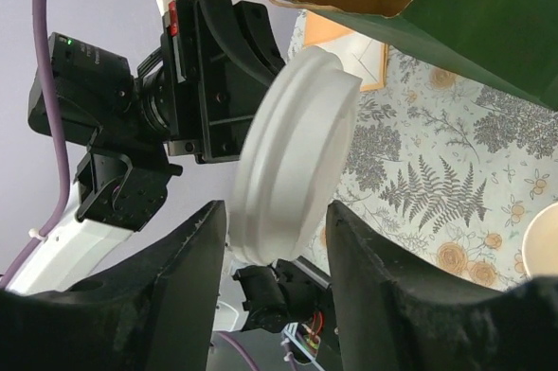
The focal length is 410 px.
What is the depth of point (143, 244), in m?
0.815
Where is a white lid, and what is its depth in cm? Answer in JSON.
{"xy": [297, 146], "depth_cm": 13.4}
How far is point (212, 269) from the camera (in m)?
0.117
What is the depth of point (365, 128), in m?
0.644
